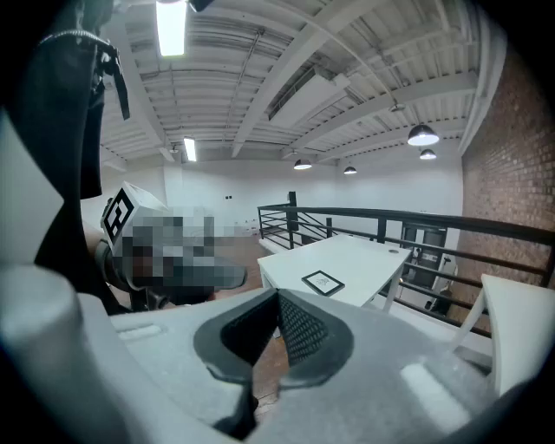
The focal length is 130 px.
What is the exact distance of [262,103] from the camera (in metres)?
1.669

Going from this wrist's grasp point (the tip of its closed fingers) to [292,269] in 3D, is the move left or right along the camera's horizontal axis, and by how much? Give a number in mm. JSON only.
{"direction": "right", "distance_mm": 77}

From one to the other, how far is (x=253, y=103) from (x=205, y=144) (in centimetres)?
218.9

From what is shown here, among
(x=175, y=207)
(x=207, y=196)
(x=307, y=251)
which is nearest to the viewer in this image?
(x=307, y=251)

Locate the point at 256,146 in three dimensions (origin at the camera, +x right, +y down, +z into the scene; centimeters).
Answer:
(-76.4, -263.3, 403.4)

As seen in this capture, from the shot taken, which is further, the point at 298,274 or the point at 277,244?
the point at 277,244

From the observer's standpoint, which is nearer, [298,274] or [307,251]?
[298,274]

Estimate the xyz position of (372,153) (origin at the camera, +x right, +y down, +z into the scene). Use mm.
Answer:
(3910, -2967, 4422)

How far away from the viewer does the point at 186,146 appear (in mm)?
1988

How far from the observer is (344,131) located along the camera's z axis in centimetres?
309.7

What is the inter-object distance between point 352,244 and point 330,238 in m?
0.217

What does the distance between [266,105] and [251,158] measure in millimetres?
2754

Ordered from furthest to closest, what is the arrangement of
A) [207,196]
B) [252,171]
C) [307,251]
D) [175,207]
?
[252,171] > [207,196] > [175,207] > [307,251]

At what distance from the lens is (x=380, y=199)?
455.4 centimetres

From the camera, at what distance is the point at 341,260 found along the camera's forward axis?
2.173 feet

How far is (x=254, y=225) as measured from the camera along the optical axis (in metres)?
4.446

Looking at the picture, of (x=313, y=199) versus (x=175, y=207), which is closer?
(x=175, y=207)

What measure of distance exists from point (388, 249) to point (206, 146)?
4660 millimetres

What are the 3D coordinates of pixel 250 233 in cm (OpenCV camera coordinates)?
(-97.7, 33.5, 440.6)

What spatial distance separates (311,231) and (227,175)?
133.14 inches

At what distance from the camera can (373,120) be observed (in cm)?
236.0

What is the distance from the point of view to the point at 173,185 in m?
3.120

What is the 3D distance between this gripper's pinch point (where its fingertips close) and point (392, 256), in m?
0.817

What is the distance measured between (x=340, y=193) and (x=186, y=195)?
6483 mm

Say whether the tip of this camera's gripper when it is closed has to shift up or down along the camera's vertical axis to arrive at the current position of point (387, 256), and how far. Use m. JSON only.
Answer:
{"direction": "down", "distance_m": 0.130}

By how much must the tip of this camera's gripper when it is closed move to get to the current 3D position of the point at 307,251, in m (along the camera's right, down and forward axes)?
(0.191, 0.128, 0.720)

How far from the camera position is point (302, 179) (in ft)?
17.003
